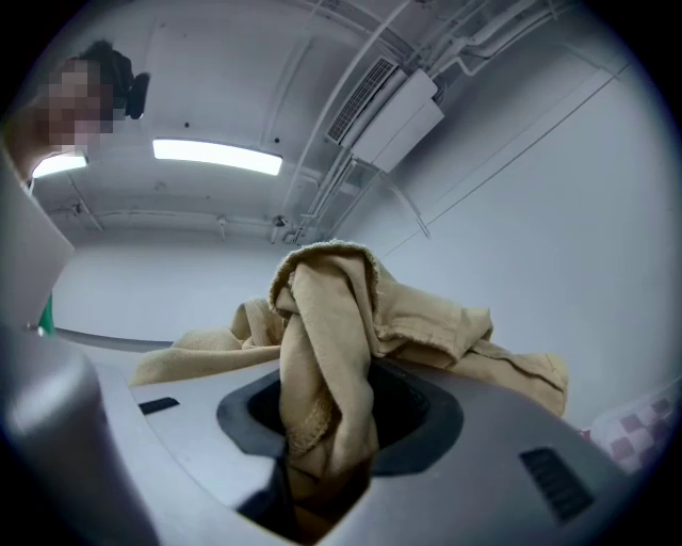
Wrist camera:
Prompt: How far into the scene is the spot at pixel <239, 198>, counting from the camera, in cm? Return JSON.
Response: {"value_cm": 190.0}

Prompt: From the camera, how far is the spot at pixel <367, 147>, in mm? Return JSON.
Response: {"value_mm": 1278}

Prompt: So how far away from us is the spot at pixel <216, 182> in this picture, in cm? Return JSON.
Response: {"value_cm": 159.0}

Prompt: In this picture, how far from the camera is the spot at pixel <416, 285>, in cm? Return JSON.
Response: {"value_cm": 150.2}

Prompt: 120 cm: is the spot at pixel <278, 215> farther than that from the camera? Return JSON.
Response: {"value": true}

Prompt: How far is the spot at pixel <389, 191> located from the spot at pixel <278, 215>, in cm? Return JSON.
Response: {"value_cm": 143.5}

